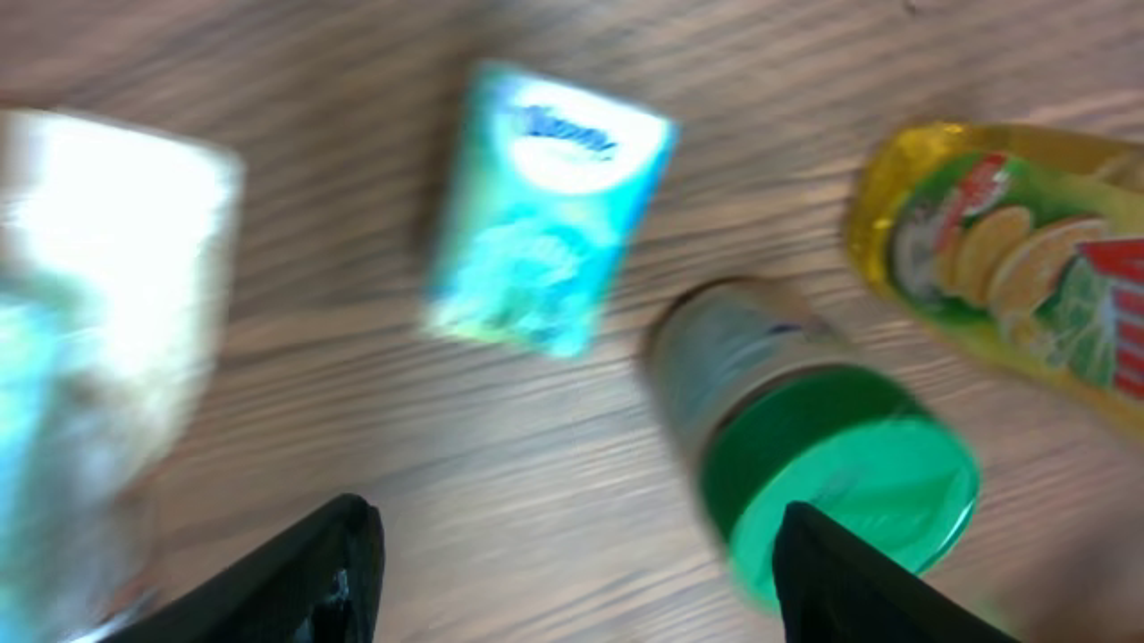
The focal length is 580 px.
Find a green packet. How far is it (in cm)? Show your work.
Location: (562, 154)
Edge pixels: (499, 341), (580, 88)
Size in the image = sqrt((580 - 499)**2 + (341 - 88)**2) = 266 px
Physical size ~ 7.1 cm
Depth = focal length * physical size / size in the image = 580 * 7.1 / 266 = 15.5 cm
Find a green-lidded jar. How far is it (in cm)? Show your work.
Location: (796, 427)
Edge pixels: (696, 481), (903, 387)
Size in the image = sqrt((903 - 696)**2 + (481 - 387)**2) = 227 px
Physical size ~ 5.6 cm
Depth = focal length * physical size / size in the image = 580 * 5.6 / 227 = 14.3 cm
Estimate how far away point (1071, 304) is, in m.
0.125
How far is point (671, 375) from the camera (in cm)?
18.7
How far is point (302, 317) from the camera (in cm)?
18.4
